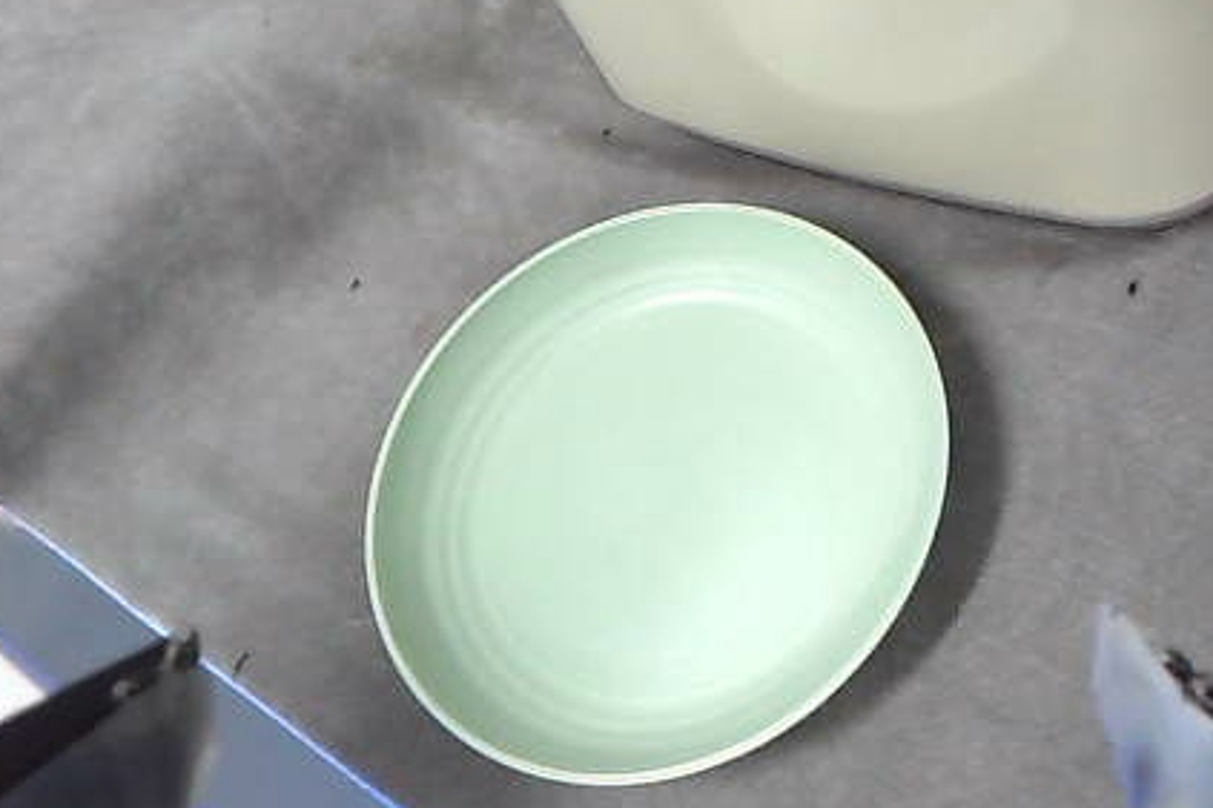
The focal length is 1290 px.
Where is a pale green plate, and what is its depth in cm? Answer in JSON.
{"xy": [660, 477], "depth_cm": 43.1}
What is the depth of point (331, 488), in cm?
48.9
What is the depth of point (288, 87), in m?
0.603
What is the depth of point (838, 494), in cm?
40.2
